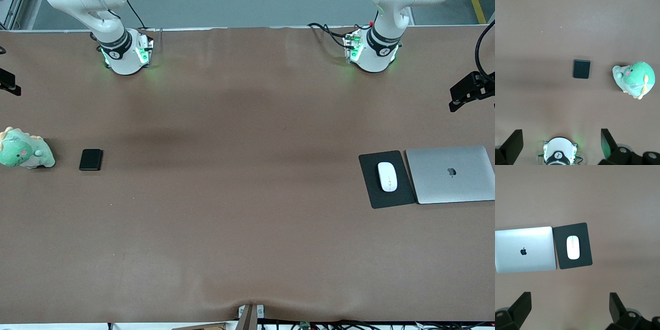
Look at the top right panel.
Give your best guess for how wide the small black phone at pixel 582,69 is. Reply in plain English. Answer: 0.073 metres
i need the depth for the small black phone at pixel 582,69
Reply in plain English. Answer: Somewhere near 0.604 metres.
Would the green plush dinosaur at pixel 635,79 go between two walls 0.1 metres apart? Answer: No
